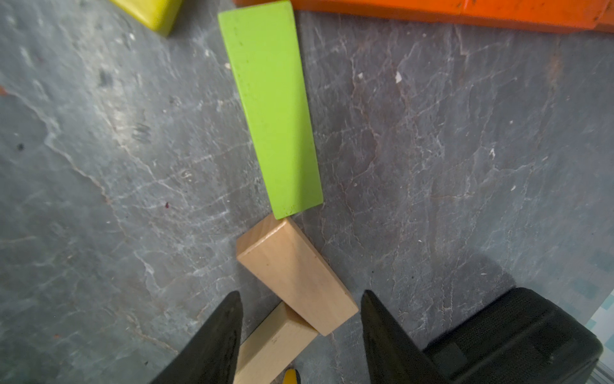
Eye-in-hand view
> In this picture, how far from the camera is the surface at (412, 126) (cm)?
12.0
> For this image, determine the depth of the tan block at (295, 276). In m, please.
0.116
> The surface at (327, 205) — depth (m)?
0.123
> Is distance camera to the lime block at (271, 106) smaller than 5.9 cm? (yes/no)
No
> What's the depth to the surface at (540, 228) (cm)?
20.7
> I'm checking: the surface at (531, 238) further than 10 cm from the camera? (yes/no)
Yes
